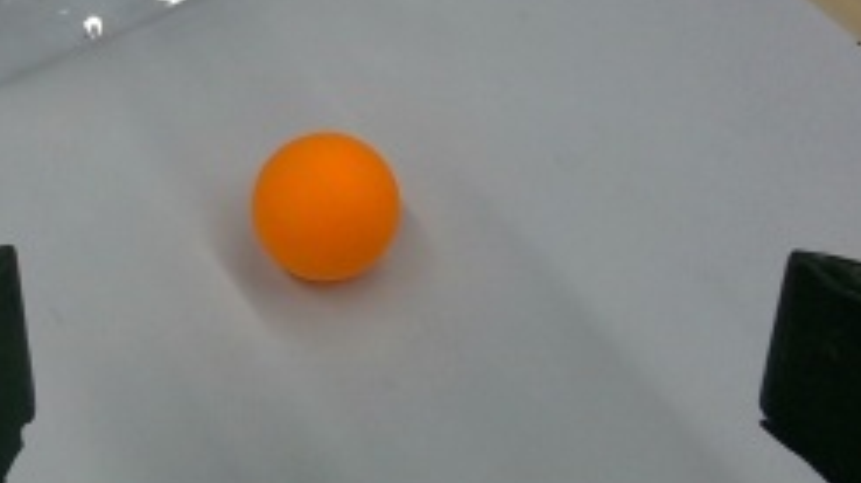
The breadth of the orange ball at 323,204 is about 3.7 centimetres.
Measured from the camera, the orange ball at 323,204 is 19.0 centimetres away.
